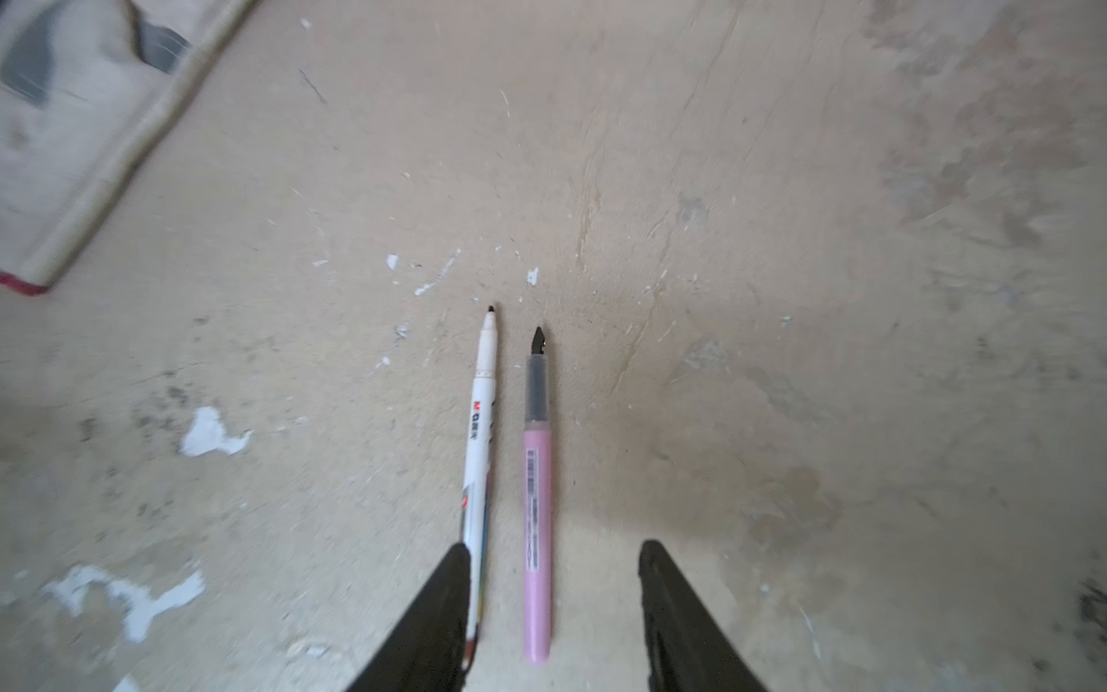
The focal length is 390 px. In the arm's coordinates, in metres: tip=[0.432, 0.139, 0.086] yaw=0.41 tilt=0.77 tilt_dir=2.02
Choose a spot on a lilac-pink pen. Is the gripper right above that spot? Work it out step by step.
Lilac-pink pen: pixel (536, 515)
Where the gripper would land: (559, 529)
Error right in the picture ≈ -0.009 m
Error up in the picture ≈ 0.005 m
Picture right, in the arm's axes = (cos(yaw), sin(yaw)) = (cos(0.41), sin(0.41)) = (0.917, 0.399)
Picture up, in the arm's axes = (-sin(yaw), cos(yaw)) = (-0.399, 0.917)
Move = error right × picture right + error up × picture up = -0.009 × (0.917, 0.399) + 0.005 × (-0.399, 0.917) = (-0.010, 0.001) m
Goal = tip + move = (0.432, 0.139) + (-0.010, 0.001) = (0.422, 0.140) m
Length of the move = √((-0.010)² + 0.001²) = 0.010 m
Lined up (within 0.02 m)? 0.010 < 0.02, so yes
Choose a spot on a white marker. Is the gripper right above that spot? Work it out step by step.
White marker: pixel (479, 444)
Where the gripper would land: (559, 529)
Error right in the picture ≈ -0.033 m
Error up in the picture ≈ 0.031 m
Picture right, in the arm's axes = (cos(yaw), sin(yaw)) = (cos(0.41), sin(0.41)) = (0.917, 0.399)
Picture up, in the arm's axes = (-sin(yaw), cos(yaw)) = (-0.399, 0.917)
Move = error right × picture right + error up × picture up = -0.033 × (0.917, 0.399) + 0.031 × (-0.399, 0.917) = (-0.043, 0.015) m
Goal = tip + move = (0.432, 0.139) + (-0.043, 0.015) = (0.389, 0.154) m
Length of the move = √((-0.043)² + 0.015²) = 0.046 m
Lined up (within 0.02 m)? 0.046 ≥ 0.02, so no
